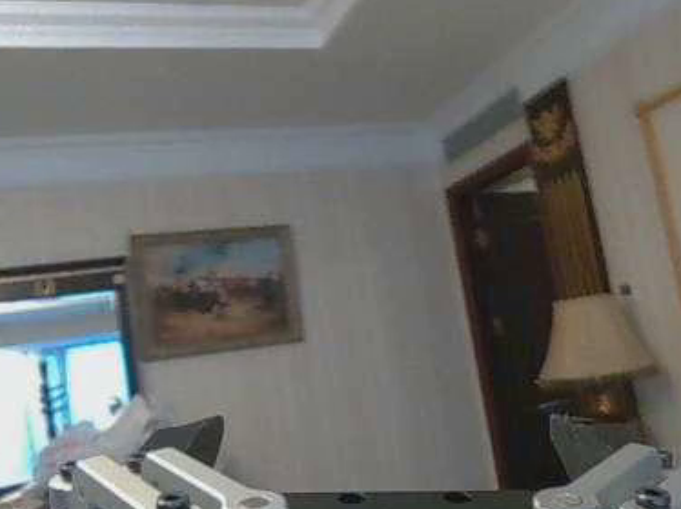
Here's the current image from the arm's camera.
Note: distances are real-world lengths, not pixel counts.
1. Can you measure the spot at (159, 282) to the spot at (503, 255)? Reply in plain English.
approx 1.83 m
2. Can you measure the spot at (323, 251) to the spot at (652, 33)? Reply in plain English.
approx 1.91 m
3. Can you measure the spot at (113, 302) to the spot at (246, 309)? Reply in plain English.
approx 0.64 m
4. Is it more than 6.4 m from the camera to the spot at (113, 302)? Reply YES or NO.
NO.
